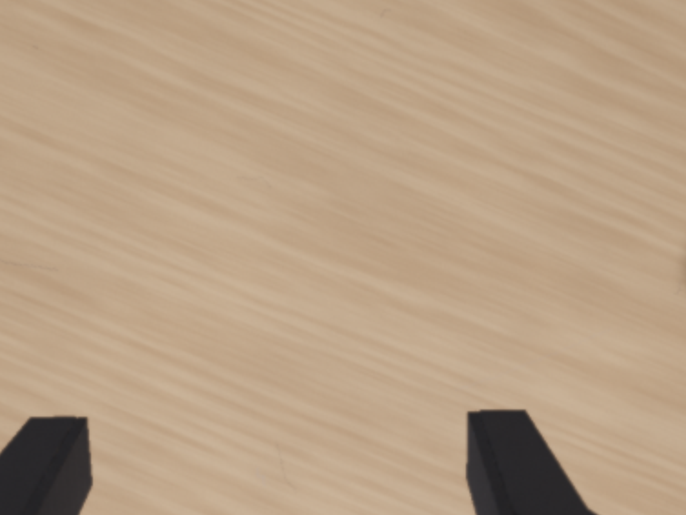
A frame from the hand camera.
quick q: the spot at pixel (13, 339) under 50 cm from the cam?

yes

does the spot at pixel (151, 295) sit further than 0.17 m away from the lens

yes

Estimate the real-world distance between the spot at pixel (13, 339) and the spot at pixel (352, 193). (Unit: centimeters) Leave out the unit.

10.3

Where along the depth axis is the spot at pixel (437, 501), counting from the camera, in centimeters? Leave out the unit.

28.5

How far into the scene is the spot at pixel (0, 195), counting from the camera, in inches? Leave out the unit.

10.7

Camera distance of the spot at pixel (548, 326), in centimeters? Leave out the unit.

27.9

